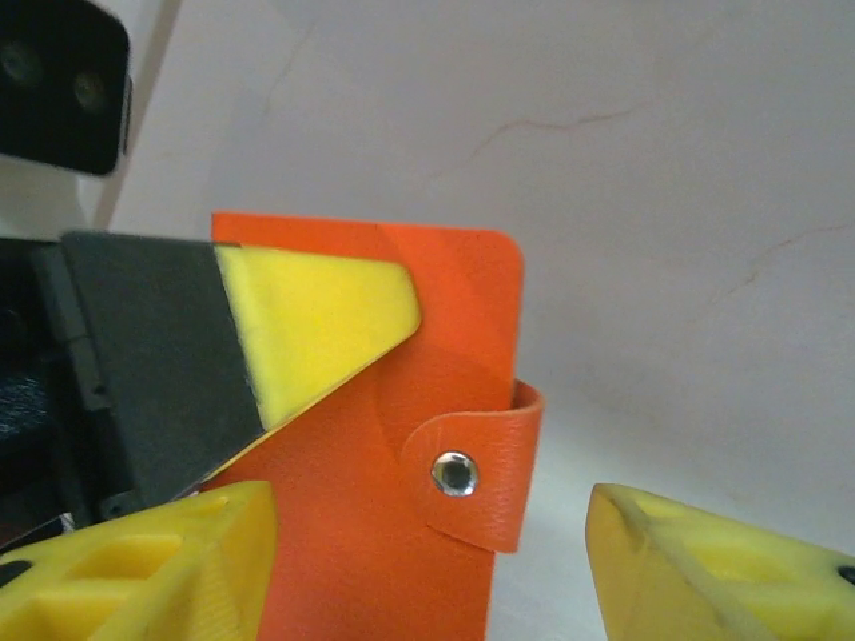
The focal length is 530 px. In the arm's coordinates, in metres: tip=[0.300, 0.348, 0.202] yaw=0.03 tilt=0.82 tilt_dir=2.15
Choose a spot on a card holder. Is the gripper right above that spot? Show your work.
Card holder: at (389, 561)
Where the gripper would land: (473, 497)
Error right in the picture ≈ -0.023 m
Error up in the picture ≈ -0.016 m
Picture right, in the arm's axes = (cos(yaw), sin(yaw)) = (cos(0.03), sin(0.03)) = (1.000, 0.030)
Picture up, in the arm's axes = (-sin(yaw), cos(yaw)) = (-0.030, 1.000)
Move = error right × picture right + error up × picture up = -0.023 × (1.000, 0.030) + (-0.016) × (-0.030, 1.000) = (-0.023, -0.017) m
Goal = tip + move = (0.300, 0.348) + (-0.023, -0.017) = (0.277, 0.331) m
Distance to move = √((-0.023)² + (-0.017)²) = 0.029 m
Lined up (within 0.02 m)? 0.029 ≥ 0.02, so no
